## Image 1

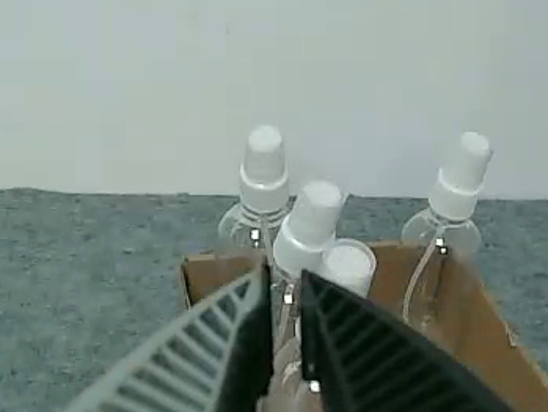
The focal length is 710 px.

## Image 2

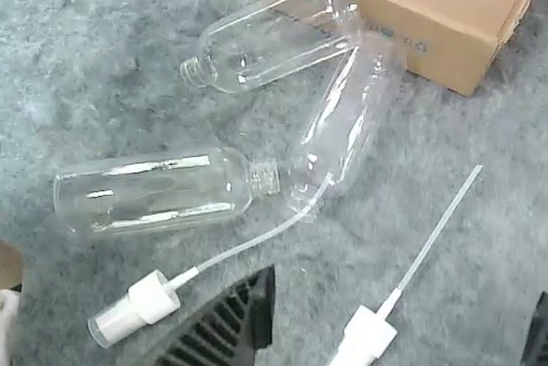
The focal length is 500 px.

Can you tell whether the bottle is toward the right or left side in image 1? Right
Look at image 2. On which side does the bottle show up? Left
